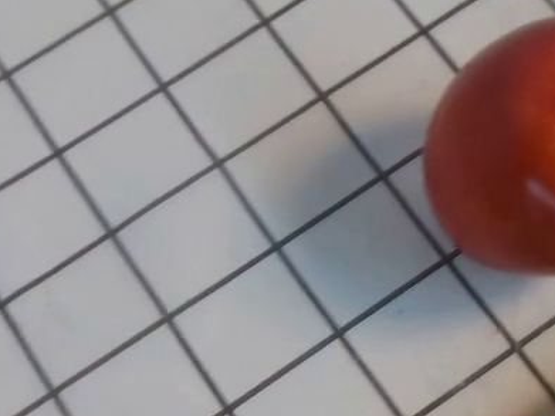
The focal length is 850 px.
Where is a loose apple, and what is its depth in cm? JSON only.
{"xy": [538, 145], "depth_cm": 24.5}
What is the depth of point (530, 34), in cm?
25.8
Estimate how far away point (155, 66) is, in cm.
34.4
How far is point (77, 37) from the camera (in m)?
0.349
